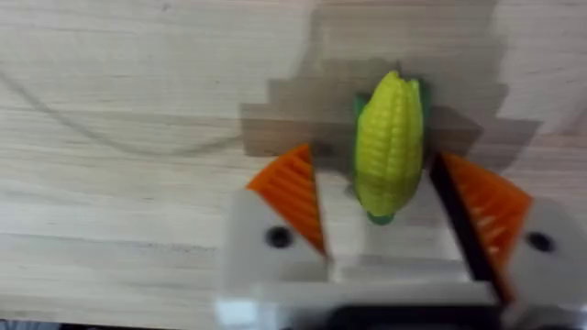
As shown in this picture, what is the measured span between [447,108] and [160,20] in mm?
133

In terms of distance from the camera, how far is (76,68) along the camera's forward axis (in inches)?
6.20

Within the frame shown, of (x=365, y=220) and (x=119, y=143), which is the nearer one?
(x=119, y=143)

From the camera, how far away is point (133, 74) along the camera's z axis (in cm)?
15.7

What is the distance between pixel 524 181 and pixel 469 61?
0.09 meters

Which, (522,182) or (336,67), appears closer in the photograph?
(336,67)

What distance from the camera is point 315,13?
133 millimetres

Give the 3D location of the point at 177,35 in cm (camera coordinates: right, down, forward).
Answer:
(-4.9, -5.7, 14.3)

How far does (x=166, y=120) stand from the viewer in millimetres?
172

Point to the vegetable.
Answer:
(390, 146)

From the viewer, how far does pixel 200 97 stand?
162 millimetres

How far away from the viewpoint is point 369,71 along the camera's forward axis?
14.7 cm

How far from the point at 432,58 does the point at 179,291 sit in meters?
0.25

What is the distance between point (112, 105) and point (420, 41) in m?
0.15

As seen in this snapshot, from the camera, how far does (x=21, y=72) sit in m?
0.16

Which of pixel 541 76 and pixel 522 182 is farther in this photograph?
pixel 522 182

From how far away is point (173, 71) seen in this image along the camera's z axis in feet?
0.51

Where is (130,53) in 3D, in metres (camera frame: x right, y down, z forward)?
(-0.072, -0.052, 0.151)
